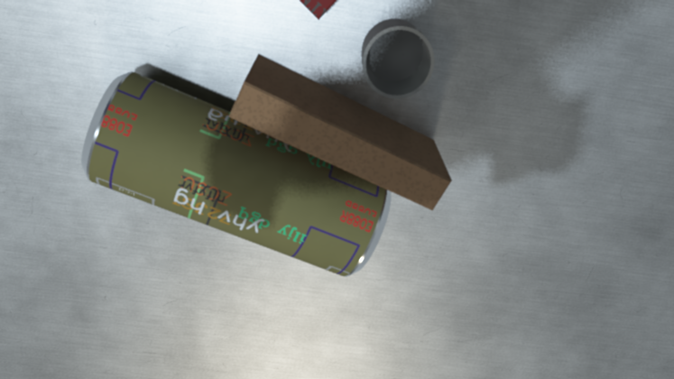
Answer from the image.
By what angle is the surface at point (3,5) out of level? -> about 0 degrees
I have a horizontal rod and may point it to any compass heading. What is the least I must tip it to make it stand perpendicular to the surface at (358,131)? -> about 1 degree
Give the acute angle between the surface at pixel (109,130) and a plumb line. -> about 68 degrees
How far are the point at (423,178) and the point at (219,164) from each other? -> about 9 cm
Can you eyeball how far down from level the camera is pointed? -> about 65 degrees
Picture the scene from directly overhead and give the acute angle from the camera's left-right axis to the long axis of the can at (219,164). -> about 24 degrees
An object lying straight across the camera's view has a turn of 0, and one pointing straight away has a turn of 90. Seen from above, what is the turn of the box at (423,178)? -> about 27 degrees
